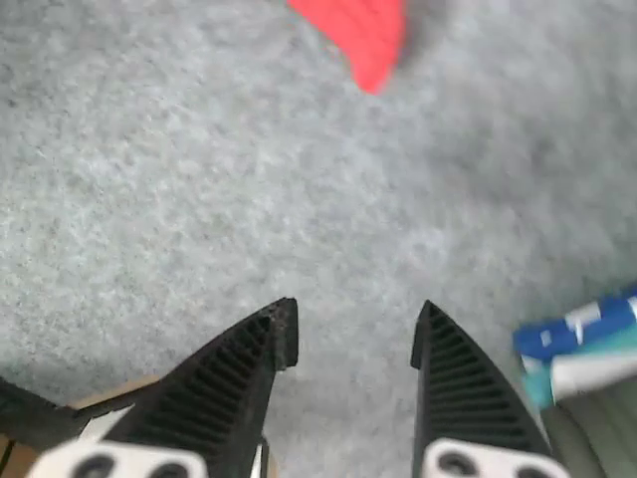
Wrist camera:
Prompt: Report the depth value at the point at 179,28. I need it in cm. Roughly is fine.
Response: 17 centimetres

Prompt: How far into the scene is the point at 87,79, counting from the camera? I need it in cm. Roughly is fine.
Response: 17 centimetres

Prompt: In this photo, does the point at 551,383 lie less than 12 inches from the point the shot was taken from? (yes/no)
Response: yes

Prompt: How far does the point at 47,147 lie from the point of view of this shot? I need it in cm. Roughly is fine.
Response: 19 centimetres

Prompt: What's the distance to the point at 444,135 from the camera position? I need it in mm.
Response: 180 millimetres

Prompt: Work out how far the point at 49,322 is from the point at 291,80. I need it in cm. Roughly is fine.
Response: 17 centimetres

